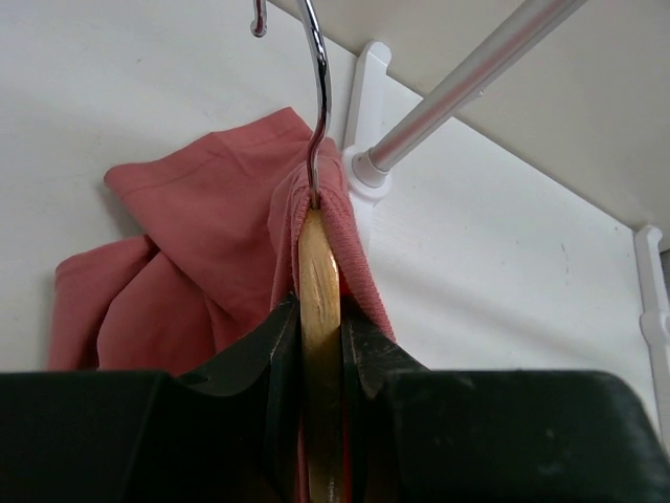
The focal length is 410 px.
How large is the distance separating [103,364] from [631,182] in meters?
0.69

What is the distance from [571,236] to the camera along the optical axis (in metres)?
0.56

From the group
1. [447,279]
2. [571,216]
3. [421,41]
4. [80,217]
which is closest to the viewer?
[80,217]

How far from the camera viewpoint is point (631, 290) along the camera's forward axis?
595 mm

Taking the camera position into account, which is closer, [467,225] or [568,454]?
[568,454]

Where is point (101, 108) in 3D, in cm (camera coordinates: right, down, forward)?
(-16.9, -10.6, 28.9)

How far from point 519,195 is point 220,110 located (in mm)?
387

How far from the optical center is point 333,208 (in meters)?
0.12

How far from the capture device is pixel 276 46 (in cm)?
40.0

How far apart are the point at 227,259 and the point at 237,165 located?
3.35 inches

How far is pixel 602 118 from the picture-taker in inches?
19.93

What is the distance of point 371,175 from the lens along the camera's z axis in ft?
1.14

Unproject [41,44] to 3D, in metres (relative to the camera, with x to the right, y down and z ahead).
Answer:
(-0.208, -0.149, 0.285)

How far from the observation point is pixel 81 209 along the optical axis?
259 millimetres

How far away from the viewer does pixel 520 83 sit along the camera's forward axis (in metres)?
0.48

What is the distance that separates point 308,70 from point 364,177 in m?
0.14
